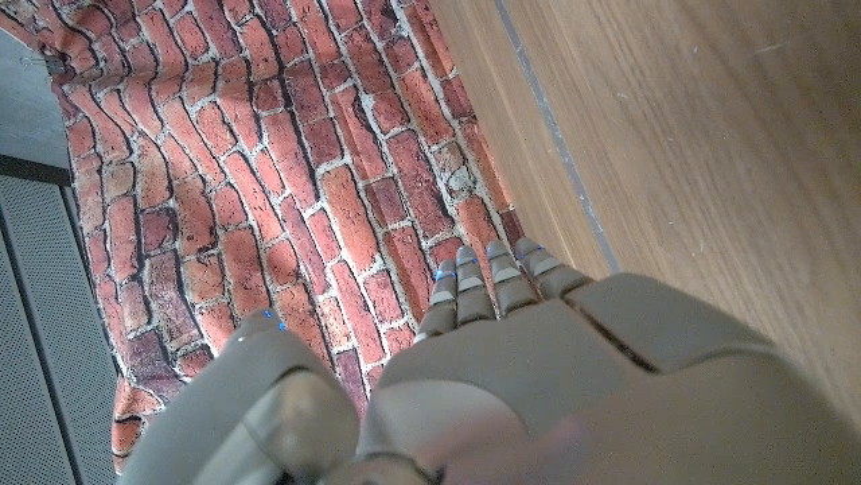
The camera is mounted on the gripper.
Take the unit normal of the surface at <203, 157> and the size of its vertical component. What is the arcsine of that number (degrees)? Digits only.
24
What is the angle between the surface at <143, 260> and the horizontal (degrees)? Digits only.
80
